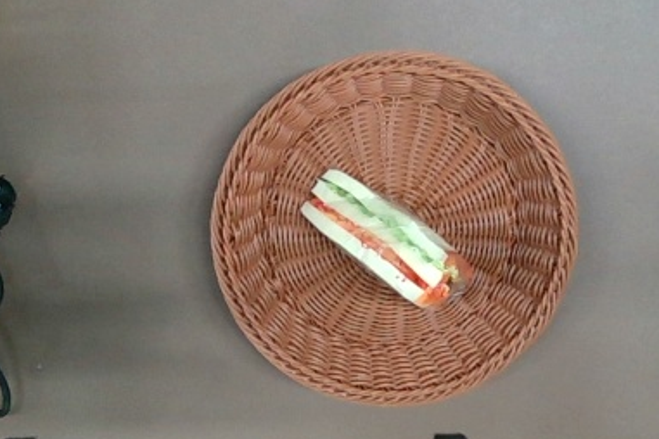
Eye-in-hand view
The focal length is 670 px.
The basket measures 29 cm across.
